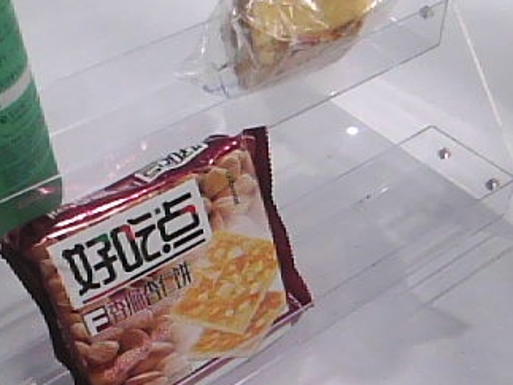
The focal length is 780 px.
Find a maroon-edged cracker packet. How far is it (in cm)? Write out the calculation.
Position in the image: (162, 277)
Edge pixels: (51, 334), (281, 221)
Span in pixels = sqrt((281 - 51)^2 + (334 - 221)^2) = 256 px
Actual span ≈ 13.4 cm
Distance = focal length * actual span / span in pixels = 780 * 13.4 / 256 = 40.8 cm
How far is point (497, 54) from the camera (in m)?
0.669
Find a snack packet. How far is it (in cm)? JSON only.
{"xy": [299, 7], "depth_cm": 41.8}
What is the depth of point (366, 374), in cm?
44.6
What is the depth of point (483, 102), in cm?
62.2
